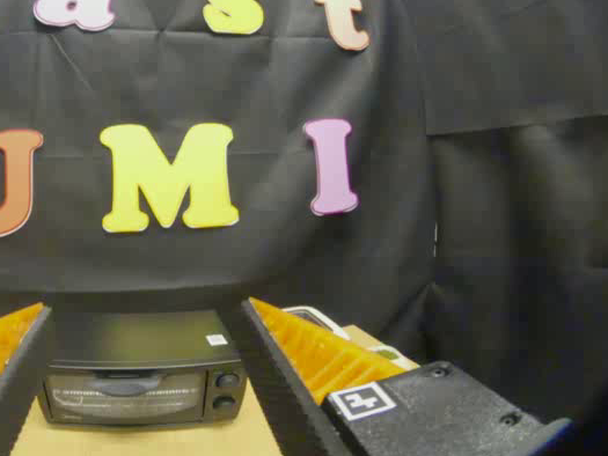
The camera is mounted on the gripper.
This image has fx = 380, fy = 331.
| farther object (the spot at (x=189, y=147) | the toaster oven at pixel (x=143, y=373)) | The spot at (x=189, y=147) |
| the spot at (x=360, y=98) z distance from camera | 1.16 m |
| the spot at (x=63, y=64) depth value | 0.76 m |
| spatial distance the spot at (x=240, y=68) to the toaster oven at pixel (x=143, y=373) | 0.94 m |
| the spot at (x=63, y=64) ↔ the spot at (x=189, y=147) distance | 0.44 m |
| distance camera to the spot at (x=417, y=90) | 1.27 m |
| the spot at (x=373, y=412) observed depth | 0.08 m |
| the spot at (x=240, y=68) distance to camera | 1.01 m |
